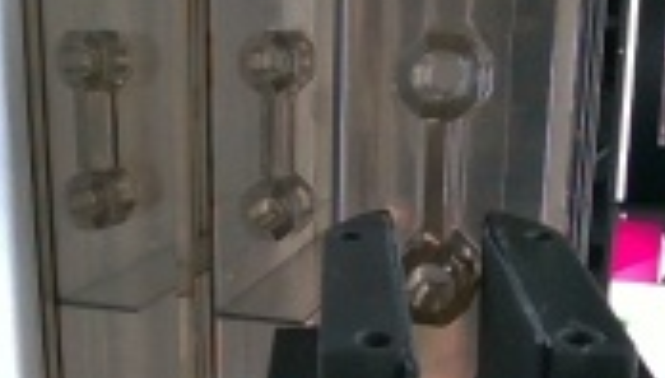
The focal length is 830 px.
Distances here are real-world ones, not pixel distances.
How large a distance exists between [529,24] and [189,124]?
67 mm

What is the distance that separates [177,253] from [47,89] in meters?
0.039

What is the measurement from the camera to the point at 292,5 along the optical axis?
13.4cm

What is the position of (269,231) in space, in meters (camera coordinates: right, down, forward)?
(-0.011, 0.007, 0.145)

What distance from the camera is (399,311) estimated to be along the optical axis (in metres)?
0.082

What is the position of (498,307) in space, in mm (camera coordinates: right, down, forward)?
(19, 13, 92)

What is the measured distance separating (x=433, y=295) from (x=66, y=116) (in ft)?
0.258

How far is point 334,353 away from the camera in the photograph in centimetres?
7.5

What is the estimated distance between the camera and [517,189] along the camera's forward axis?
0.120 meters

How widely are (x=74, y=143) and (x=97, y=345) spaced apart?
0.042 metres

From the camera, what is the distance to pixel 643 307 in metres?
1.518

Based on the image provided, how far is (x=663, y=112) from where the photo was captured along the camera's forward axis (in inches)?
57.36

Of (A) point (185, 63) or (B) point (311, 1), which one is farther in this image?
(A) point (185, 63)

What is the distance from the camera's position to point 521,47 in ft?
0.372

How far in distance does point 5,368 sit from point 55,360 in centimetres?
1.1

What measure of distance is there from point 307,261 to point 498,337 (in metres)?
0.059

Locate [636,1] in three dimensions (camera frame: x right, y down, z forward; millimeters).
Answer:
(531, -326, 1439)

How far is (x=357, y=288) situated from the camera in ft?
0.283

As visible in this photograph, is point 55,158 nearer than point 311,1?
No

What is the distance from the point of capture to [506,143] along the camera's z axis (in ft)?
0.387

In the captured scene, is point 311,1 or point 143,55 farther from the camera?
point 143,55
